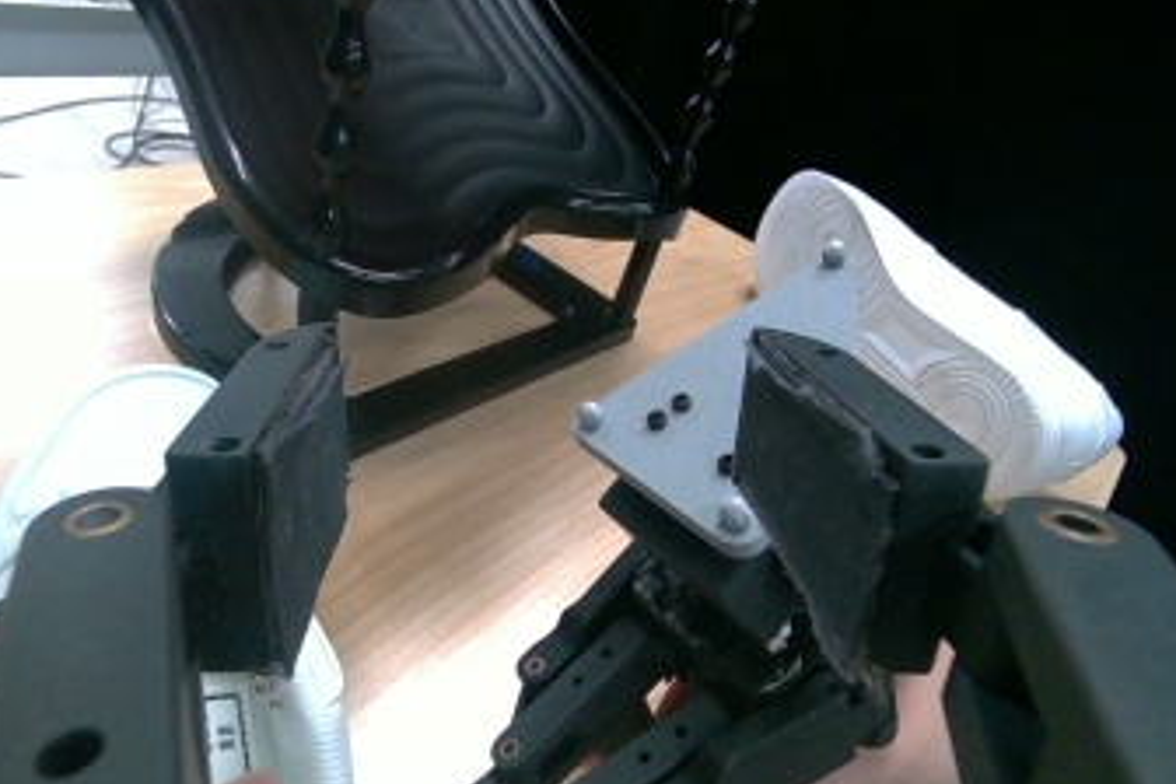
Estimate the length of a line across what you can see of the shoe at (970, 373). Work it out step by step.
True size ~ 26.3 cm
Edges: (774, 201), (1079, 469)
Size in the image = sqrt((1079 - 774)**2 + (469 - 201)**2) = 406 px
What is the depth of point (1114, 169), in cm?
75.3
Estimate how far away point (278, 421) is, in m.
0.08
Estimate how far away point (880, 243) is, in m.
0.48
